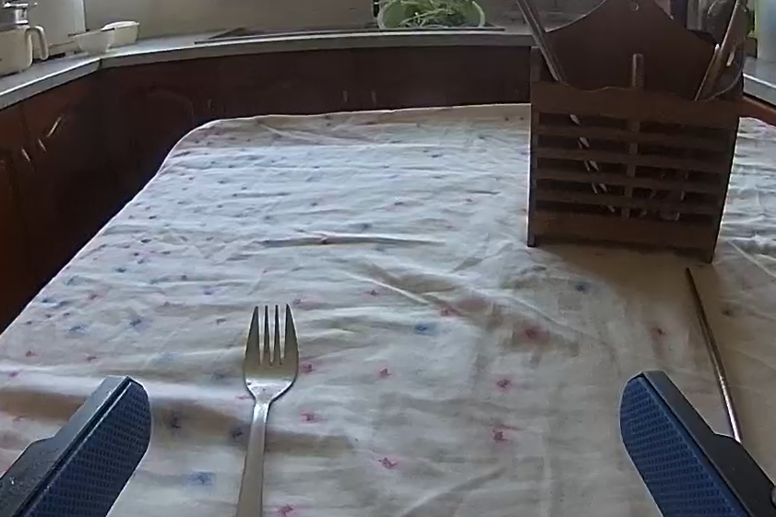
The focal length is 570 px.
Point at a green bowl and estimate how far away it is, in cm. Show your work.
Location: (433, 10)
Edges: (383, 9), (482, 9)
Apparent size = 482 − 383 = 99 px
True size ≈ 28.8 cm
Distance = focal length × true size / apparent size = 570 × 28.8 / 99 = 165.8 cm
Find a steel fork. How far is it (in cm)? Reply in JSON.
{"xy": [255, 475], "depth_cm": 21.0}
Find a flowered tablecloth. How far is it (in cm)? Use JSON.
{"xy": [456, 346], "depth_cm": 29.0}
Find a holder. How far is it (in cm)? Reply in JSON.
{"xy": [636, 153], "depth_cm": 35.4}
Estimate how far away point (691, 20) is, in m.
1.318
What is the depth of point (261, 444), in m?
0.226
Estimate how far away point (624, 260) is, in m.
0.369
